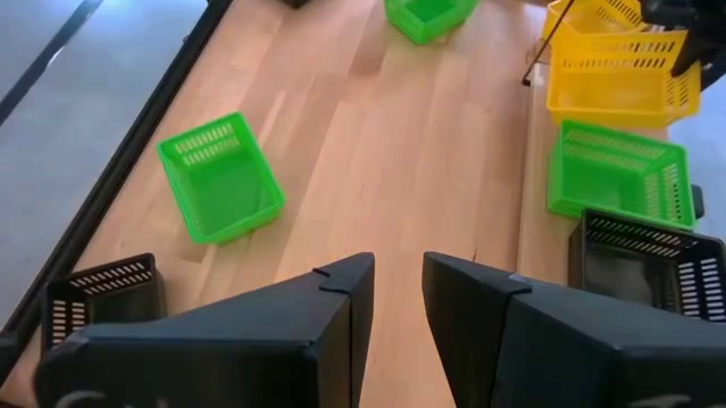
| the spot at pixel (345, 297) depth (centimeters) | 6.4 |
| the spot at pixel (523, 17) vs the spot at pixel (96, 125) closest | spot at pixel (523, 17) |
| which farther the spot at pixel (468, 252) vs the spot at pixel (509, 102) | spot at pixel (509, 102) |
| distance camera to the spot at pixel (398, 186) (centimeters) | 50.9 |
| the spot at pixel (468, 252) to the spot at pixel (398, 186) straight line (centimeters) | 12.8 |
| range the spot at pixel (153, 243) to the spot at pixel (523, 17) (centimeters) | 70.1 |
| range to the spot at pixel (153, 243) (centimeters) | 46.2 |
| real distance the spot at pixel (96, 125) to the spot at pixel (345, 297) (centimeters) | 185.3 |
